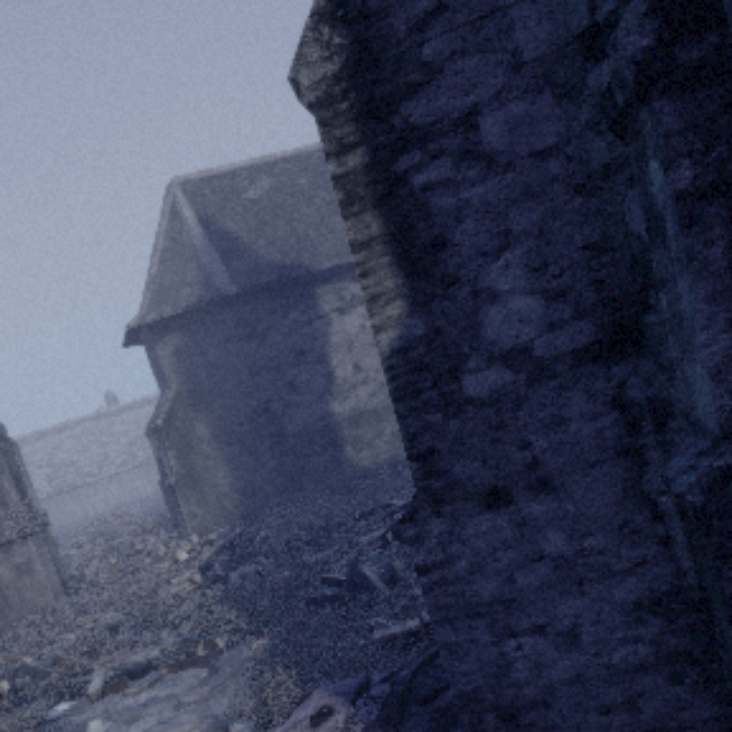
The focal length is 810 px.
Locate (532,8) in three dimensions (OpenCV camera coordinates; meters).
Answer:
(0.86, -1.81, 4.67)

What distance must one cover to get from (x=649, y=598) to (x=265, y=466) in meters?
21.6

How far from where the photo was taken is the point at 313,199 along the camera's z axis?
28595 mm

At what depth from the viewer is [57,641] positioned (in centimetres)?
1591

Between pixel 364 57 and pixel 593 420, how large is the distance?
7.99 ft

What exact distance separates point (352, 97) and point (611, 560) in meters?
3.10

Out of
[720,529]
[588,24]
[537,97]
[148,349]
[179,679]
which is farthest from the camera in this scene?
[148,349]

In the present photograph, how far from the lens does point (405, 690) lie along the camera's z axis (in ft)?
20.9

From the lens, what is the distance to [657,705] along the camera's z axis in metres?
4.69

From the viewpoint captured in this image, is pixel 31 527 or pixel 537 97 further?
pixel 31 527

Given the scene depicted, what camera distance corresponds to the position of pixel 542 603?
4885 millimetres

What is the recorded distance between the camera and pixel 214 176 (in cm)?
2920

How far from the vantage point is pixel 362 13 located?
4954 millimetres

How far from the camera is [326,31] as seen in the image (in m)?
5.03

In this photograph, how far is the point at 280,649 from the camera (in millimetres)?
9466

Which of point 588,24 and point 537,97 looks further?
point 537,97

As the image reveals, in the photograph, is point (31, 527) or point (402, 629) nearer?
point (402, 629)

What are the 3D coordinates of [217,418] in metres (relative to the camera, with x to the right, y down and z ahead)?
(-4.81, 1.83, 26.12)

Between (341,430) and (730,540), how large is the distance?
22.6m

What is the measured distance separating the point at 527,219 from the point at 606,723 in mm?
3057

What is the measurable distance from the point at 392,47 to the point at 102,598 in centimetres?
1652

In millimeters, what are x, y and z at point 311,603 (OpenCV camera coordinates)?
(-839, 3650, 11903)

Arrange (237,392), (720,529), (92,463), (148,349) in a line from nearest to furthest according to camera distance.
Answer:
(720,529) < (237,392) < (148,349) < (92,463)
